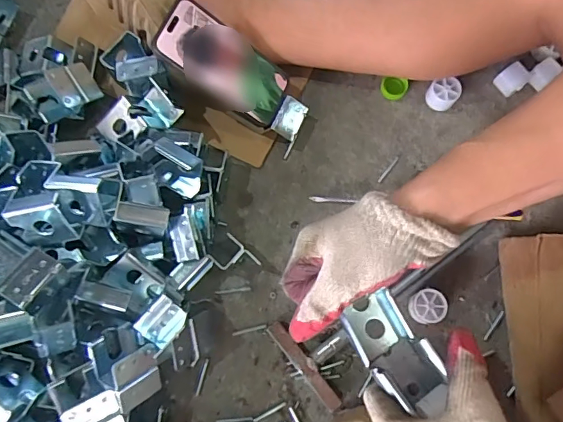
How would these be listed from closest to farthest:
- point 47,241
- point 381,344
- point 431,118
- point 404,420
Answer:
1. point 404,420
2. point 381,344
3. point 47,241
4. point 431,118

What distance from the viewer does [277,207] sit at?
0.532 meters

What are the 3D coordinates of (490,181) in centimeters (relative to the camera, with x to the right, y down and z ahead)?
(13.8, -1.9, 30.6)

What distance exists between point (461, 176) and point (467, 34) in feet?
0.786

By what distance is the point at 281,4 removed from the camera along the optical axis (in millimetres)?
510

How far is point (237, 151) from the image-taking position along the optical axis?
21.48 inches

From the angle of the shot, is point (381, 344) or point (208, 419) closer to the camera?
point (381, 344)

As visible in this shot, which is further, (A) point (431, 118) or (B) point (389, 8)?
(A) point (431, 118)

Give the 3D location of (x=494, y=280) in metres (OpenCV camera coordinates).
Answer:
(0.235, 0.077, 0.516)

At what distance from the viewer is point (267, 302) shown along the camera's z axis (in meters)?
0.511

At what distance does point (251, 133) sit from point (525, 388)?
40.5 cm

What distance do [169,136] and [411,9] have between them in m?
0.281

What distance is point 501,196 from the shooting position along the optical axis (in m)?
0.311

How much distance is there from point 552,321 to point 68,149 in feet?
1.727

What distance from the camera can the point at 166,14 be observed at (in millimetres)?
480

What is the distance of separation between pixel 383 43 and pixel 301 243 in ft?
0.852

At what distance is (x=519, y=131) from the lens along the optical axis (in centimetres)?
29.9

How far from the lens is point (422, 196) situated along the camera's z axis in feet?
1.036

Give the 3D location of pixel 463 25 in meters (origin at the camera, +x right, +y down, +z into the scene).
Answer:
(0.184, -0.187, 0.470)

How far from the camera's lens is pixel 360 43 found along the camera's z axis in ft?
1.650

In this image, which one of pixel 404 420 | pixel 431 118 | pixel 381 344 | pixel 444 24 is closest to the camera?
pixel 404 420

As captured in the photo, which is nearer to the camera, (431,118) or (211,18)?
(211,18)

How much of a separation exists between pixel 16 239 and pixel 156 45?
0.225 meters
